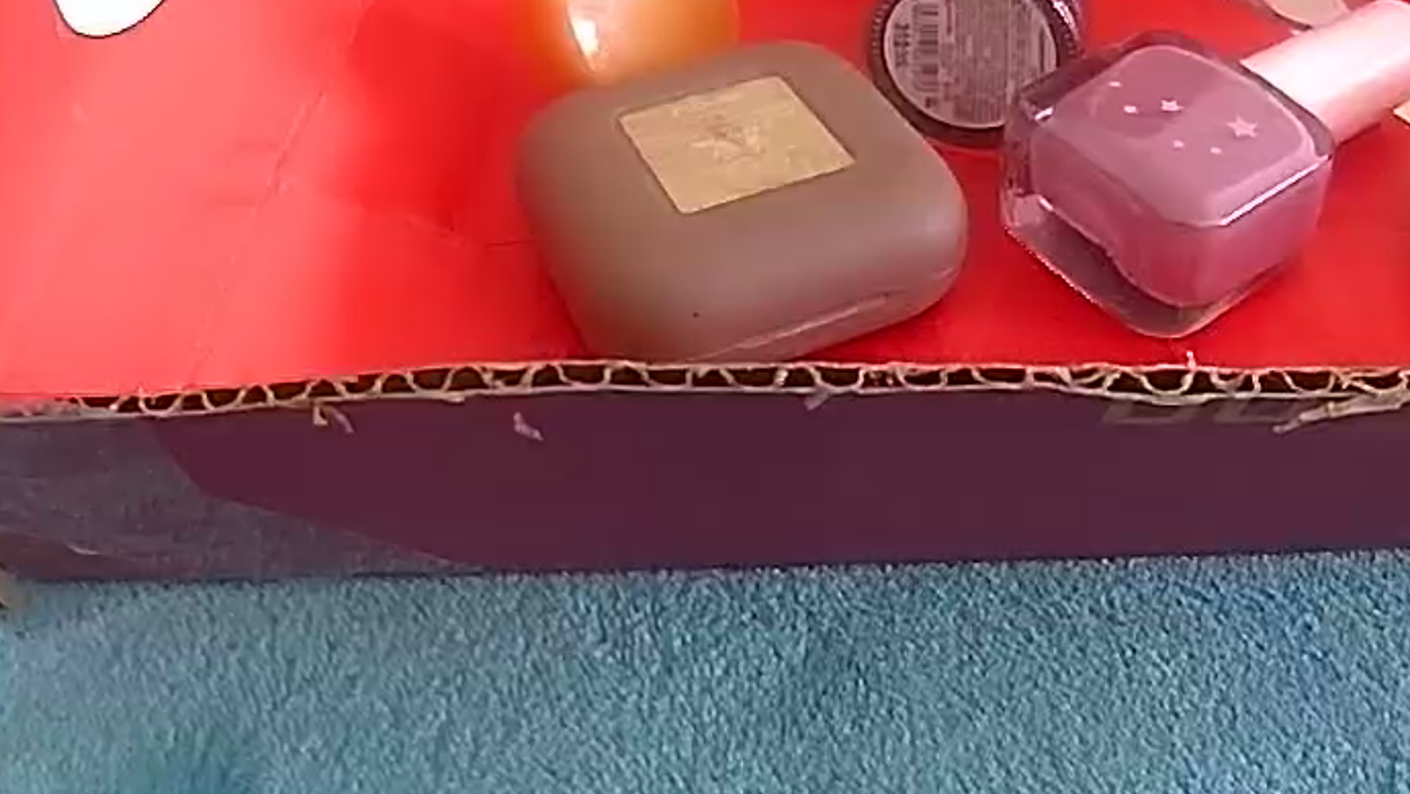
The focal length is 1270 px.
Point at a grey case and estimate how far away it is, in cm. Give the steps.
Pixel: (739, 199)
Edge pixels: (546, 265), (938, 153)
Apparent size = sqrt((938 - 546)^2 + (265 - 153)^2) = 408 px
Physical size: about 4.9 cm
Distance = focal length * physical size / apparent size = 1270 * 4.9 / 408 = 15.3 cm
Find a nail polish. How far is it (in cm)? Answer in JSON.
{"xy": [1185, 168], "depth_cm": 14.4}
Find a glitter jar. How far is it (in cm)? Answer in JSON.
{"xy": [985, 5], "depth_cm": 16.0}
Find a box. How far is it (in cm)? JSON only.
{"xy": [1032, 471], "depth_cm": 10.9}
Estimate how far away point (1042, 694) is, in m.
0.126
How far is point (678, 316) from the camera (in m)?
0.136
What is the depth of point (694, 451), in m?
0.103
